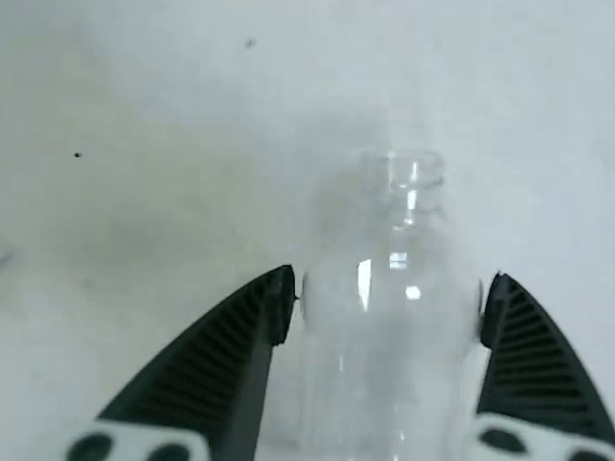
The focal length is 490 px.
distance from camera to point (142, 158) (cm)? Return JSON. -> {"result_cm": 12.6}
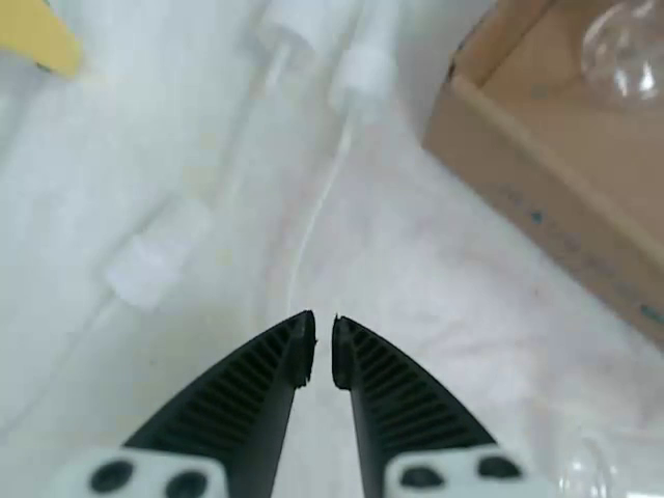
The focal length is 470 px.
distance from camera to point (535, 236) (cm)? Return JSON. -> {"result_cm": 17.8}
